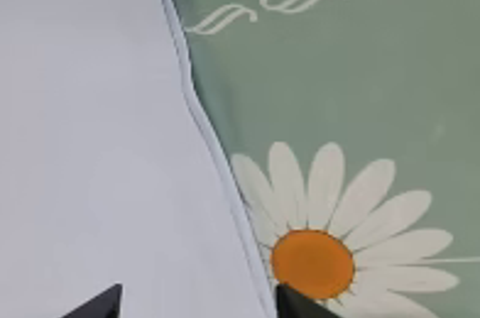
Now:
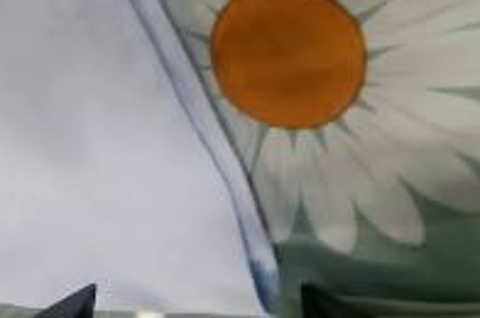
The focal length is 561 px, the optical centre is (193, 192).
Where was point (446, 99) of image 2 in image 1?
[393, 295]
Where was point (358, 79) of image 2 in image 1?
[349, 279]
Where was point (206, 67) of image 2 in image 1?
[268, 261]
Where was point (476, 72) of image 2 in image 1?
[407, 285]
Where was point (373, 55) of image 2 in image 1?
[358, 269]
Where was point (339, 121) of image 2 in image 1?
[336, 298]
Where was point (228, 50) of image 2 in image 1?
[281, 255]
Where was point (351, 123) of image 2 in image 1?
[342, 300]
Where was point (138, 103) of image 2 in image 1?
[220, 274]
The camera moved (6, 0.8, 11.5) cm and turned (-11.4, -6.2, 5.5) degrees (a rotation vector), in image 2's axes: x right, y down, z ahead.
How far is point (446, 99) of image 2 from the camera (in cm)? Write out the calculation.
In image 1: (393, 295)
Lens distortion: small
Without the rotation = (393, 295) rotated by (11.4, 6.2, -5.5) degrees = (465, 161)
Parallax in y = 161 - 99 = 62 px
Pixels from centre = 161 - 192 = -31 px
Depth = (focal length * move down - pixels from centre * move ahead) / parallax = (561 * 0.8 - (-31) * 11.5) / 62 = (448.8 - (-356.5)) / 62 = 805.3 / 62 = 13.0 cm
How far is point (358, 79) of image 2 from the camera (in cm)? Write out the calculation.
In image 1: (349, 279)
Lens distortion: small
Without the rotation = (349, 279) rotated by (11.4, 6.2, -5.5) degrees = (418, 149)
Parallax in y = 149 - 79 = 70 px
Pixels from centre = 149 - 192 = -43 px
Depth = (focal length * move down - pixels from centre * move ahead) / parallax = (561 * 0.8 - (-43) * 11.5) / 70 = (448.8 - (-494.5)) / 70 = 943.3 / 70 = 13.5 cm
